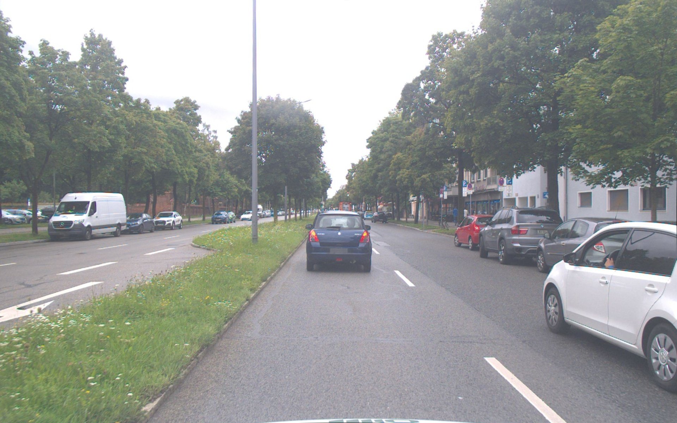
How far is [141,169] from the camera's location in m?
46.1

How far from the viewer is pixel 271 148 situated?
3698 centimetres

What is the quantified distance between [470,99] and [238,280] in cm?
1668

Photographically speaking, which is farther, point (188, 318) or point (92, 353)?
point (188, 318)

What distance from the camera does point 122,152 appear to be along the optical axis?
39.1m

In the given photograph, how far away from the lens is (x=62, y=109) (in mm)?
32280

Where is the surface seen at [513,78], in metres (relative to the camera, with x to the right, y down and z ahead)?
(6.91, -5.04, 23.19)

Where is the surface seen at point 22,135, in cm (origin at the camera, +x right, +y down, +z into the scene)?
(-1591, -342, 2819)

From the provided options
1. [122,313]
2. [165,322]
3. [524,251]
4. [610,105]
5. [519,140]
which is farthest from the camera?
[519,140]

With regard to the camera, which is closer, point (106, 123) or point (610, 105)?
point (610, 105)

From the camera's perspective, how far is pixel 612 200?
32.4 meters

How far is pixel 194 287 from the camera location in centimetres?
893

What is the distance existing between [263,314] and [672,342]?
18.2 feet

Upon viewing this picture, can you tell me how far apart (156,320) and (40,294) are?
5.42 m

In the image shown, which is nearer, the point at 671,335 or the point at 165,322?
the point at 671,335

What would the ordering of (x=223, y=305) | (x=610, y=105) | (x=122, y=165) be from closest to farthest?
(x=223, y=305), (x=610, y=105), (x=122, y=165)

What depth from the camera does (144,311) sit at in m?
6.84

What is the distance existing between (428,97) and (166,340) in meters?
34.2

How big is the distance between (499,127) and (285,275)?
451 inches

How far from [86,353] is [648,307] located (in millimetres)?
5103

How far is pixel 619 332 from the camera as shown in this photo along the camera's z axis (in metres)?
5.90

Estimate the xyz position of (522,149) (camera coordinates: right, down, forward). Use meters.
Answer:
(7.70, -2.39, 24.62)

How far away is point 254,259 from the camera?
45.1 ft
